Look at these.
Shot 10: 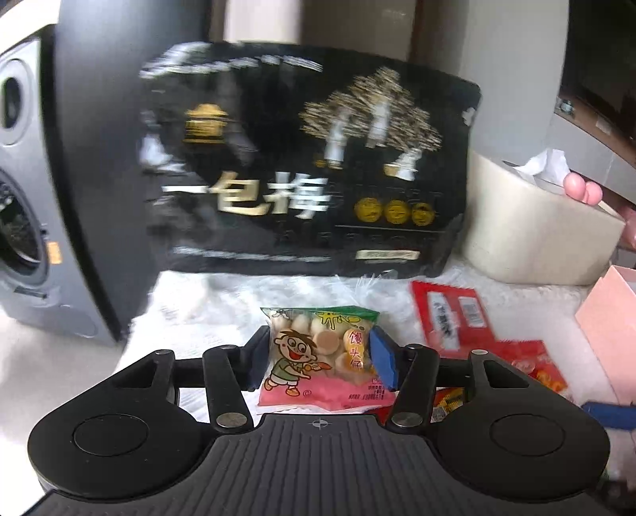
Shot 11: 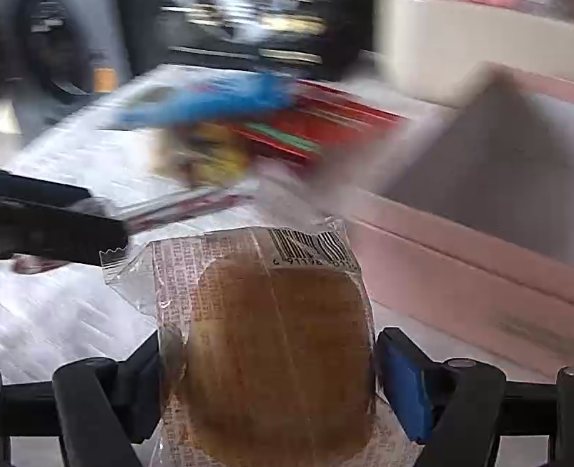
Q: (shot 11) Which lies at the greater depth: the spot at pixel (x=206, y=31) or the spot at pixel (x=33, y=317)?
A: The spot at pixel (x=206, y=31) is deeper.
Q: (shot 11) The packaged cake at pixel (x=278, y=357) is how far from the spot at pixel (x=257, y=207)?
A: Looks like 0.236 meters.
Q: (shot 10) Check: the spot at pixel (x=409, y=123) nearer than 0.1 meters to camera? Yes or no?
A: no
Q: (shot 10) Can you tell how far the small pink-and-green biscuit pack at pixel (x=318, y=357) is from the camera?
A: Close to 0.131 meters.
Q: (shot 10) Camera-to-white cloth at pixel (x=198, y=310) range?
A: About 0.180 meters.
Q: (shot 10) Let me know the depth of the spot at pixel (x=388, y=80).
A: 0.165 meters, roughly.
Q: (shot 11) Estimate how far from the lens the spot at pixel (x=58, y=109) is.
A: Estimated at 1.273 meters.
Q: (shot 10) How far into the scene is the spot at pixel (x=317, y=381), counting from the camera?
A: Depth: 0.127 meters.
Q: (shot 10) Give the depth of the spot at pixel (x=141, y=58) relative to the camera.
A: Looks like 0.316 meters.
